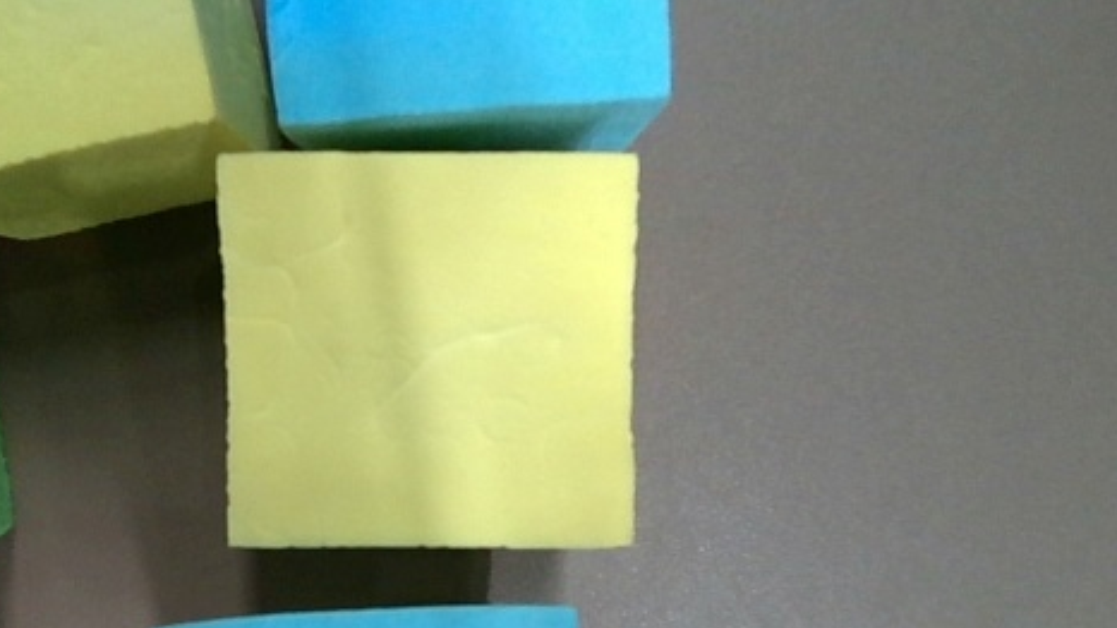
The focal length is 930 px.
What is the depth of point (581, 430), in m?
0.139
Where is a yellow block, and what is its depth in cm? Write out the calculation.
Location: (432, 300)
Endpoints: (228, 349), (631, 349)
Apparent size = 631 - 228 = 403 px
Physical size ≈ 6.0 cm
Distance = focal length * physical size / apparent size = 930 * 6.0 / 403 = 13.8 cm
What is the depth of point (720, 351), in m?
0.198
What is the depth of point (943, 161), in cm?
19.4
